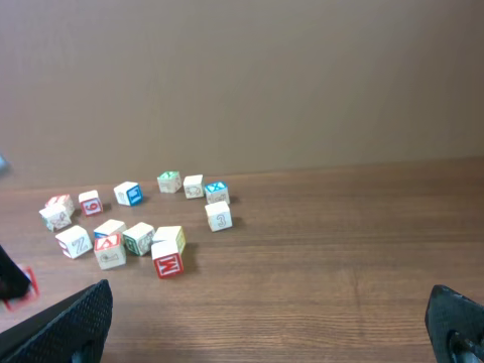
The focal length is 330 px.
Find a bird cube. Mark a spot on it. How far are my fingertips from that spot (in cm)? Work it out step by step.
Where the fingertips would meet: at (268, 300), depth ≈ 9.5 cm
Bird cube: at (109, 251), depth ≈ 40.3 cm
Forward = object depth - fingertip depth = 40.3 - 9.5 = 30.8 cm
Right of the fingertips ≈ -19.7 cm
Down from the fingertips ≈ 5.3 cm
Straight-line distance = sqrt(forward^2 + right^2 + down^2) = sqrt(30.8^2 + (-19.7)^2 + 5.3^2) = 36.9 cm
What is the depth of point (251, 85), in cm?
56.8
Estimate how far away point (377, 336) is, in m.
0.288
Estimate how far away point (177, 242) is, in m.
0.415
